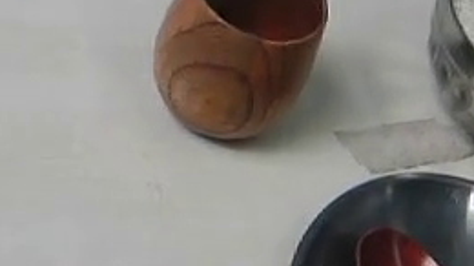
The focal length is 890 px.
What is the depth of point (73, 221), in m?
0.387
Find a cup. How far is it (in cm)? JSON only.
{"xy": [256, 15], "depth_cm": 44.9}
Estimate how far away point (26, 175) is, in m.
0.392
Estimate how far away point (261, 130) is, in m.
0.430
